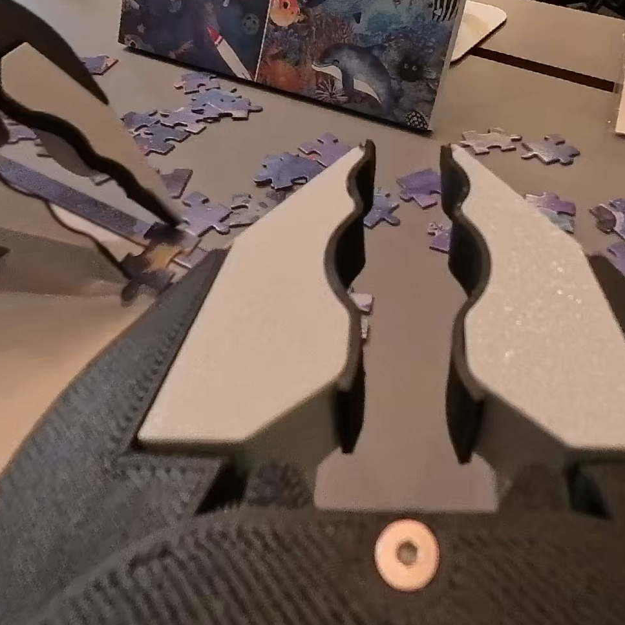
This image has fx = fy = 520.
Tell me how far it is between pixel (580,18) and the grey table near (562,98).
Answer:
Approximately 19.1 cm.
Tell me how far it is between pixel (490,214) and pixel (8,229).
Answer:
Approximately 20.7 cm.
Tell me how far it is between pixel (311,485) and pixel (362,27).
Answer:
Approximately 29.9 cm.
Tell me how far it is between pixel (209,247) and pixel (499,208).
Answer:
Approximately 21.9 cm.
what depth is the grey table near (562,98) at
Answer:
Approximately 36.7 cm.
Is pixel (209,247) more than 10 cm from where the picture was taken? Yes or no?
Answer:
Yes.
